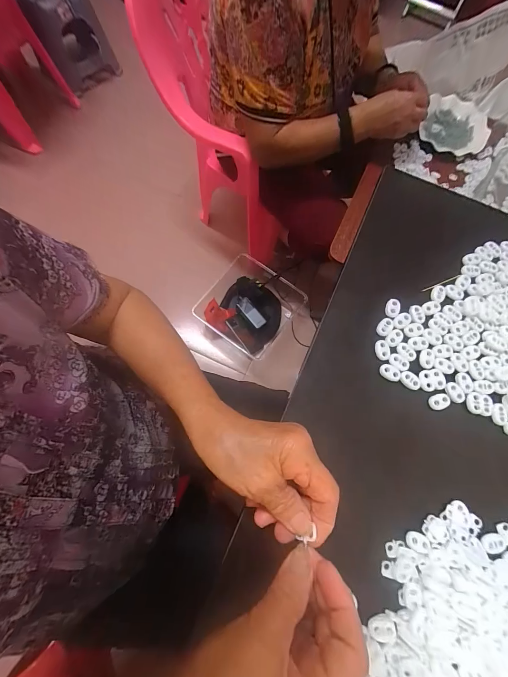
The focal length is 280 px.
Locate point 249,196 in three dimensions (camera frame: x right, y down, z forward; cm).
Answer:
(-1.5, -46.4, 92.5)

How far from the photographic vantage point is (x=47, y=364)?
8.94 inches

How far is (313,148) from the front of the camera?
681 mm

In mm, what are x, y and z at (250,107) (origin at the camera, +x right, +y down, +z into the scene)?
(-8, -507, 622)

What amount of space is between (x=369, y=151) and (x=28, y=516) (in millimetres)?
862

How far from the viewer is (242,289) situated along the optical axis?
1.083 m

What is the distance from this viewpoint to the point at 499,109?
0.934 meters

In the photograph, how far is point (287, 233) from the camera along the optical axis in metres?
1.014

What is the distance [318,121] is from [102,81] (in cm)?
177.6

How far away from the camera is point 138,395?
0.370 meters

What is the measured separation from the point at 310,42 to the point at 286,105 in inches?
4.26

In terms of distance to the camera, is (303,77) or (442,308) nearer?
(442,308)

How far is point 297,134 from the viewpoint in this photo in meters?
0.647

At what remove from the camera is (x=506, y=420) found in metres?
0.297

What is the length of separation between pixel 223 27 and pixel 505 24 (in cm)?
89.2

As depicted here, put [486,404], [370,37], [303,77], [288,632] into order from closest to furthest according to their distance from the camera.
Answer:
[288,632], [486,404], [303,77], [370,37]

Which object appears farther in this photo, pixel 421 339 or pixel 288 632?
pixel 421 339

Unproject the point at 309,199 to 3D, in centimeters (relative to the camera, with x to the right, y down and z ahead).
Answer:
(16.8, -41.7, 85.3)

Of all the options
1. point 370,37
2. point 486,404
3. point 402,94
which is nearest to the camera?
point 486,404

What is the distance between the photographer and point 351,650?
6.29 inches

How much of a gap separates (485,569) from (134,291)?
43.6cm

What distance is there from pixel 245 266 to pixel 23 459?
0.960 m

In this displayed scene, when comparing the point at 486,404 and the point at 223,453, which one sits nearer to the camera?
the point at 223,453
